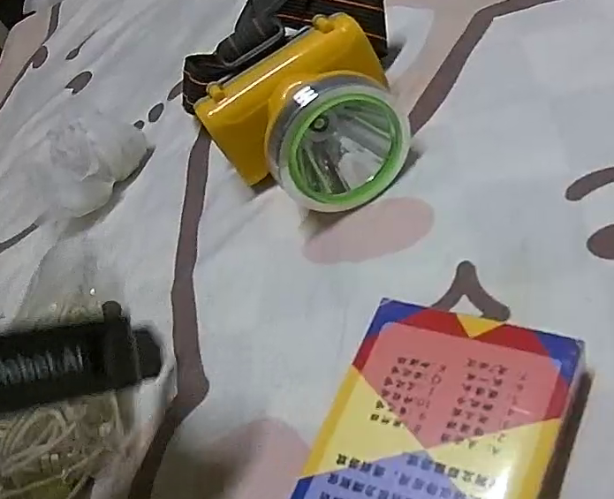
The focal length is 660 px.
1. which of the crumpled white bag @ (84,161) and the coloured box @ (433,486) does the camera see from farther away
crumpled white bag
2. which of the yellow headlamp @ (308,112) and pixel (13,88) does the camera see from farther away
pixel (13,88)
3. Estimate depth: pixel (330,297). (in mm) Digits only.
217
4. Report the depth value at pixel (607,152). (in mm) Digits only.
200
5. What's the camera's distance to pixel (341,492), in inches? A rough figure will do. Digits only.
5
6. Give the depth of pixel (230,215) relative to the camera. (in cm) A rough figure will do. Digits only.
27
